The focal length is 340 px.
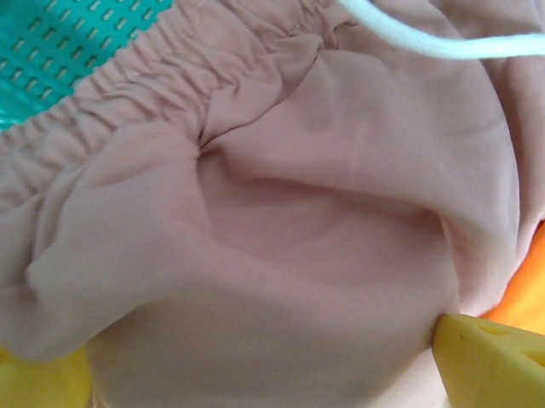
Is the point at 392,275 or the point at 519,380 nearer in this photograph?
the point at 519,380

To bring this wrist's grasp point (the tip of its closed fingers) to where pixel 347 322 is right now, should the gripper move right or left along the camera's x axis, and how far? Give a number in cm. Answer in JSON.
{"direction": "right", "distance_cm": 2.0}

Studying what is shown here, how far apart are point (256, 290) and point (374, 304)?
0.03 m

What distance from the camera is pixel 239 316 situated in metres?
0.08

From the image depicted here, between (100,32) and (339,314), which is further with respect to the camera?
(100,32)

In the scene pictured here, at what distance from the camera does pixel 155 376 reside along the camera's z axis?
87 mm

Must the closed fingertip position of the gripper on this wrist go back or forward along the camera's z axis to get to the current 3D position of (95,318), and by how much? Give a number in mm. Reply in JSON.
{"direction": "back", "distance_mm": 19}

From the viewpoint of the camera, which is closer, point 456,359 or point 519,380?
point 519,380

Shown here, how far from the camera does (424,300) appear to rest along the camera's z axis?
0.307ft

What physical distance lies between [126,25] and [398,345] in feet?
0.71

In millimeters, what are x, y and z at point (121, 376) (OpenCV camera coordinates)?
(-38, 45, 87)

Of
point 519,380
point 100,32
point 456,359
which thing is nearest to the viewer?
point 519,380

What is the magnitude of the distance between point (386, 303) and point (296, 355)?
28mm

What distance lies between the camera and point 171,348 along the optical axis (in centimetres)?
8.6

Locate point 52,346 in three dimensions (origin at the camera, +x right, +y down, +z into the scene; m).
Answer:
(-0.047, 0.030, 0.072)

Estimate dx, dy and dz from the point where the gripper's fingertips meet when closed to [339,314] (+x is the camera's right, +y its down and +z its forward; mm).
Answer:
(18, -6, -7)

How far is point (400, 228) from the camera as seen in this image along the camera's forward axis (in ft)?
0.35

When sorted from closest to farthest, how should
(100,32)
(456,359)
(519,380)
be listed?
(519,380) < (456,359) < (100,32)

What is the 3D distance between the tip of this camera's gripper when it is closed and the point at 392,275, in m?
0.04

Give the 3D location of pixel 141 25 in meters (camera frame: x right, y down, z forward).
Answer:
(-0.075, -0.109, 0.199)

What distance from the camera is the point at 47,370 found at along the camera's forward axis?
0.07 metres

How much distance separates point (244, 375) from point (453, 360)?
0.05m

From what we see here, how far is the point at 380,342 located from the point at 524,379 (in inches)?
1.24

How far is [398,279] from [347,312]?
21mm

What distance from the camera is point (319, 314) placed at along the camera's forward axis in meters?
0.09

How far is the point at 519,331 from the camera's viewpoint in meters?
0.08

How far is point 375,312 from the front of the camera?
0.09 meters
